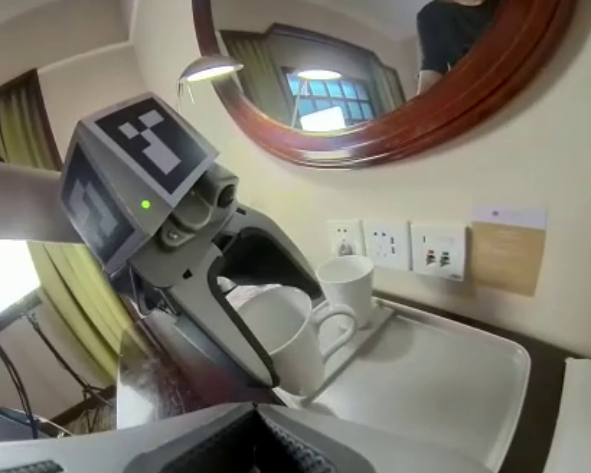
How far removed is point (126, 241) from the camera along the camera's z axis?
0.08 metres

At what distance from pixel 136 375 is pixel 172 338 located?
129 mm

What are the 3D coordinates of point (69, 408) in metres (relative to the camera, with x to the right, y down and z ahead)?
(-1.689, 1.213, 0.746)

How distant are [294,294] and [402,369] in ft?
0.59

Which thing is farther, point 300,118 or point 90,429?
point 90,429

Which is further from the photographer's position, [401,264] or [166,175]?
[401,264]

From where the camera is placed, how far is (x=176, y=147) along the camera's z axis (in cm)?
10.8

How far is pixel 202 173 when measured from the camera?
0.13 m

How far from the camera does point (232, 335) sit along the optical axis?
0.11m

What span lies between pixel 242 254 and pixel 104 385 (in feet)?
5.79

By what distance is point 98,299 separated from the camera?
2.911 ft

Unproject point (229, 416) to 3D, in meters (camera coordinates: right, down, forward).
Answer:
(-0.026, 0.077, 0.070)

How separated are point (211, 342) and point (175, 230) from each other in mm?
68

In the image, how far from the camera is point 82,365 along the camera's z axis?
836 mm

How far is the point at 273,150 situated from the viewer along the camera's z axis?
0.51m

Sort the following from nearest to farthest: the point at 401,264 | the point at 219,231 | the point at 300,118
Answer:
the point at 219,231
the point at 401,264
the point at 300,118

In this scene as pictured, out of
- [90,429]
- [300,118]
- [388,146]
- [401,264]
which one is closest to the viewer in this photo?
[388,146]

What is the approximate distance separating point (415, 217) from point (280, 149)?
311 mm

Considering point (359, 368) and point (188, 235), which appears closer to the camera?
point (188, 235)

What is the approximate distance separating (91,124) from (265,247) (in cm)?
14.8

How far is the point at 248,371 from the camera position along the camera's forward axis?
108mm

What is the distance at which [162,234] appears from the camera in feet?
0.35

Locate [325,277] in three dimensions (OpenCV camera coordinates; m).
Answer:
(0.047, 0.063, 0.339)
